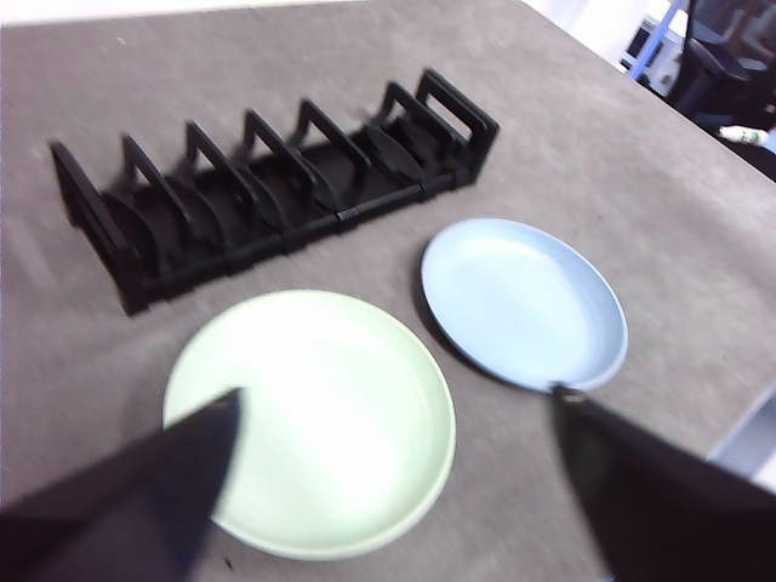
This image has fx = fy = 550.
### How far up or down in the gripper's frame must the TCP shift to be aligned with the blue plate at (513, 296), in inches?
4.8 in down

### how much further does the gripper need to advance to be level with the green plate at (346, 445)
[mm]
216 mm

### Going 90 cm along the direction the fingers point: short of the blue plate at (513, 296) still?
Nope

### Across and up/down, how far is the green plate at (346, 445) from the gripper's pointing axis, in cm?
3.6 cm to the left / 16.9 cm down

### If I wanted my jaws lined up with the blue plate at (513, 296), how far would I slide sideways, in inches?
4.5 in to the right

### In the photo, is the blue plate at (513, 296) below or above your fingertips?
Above

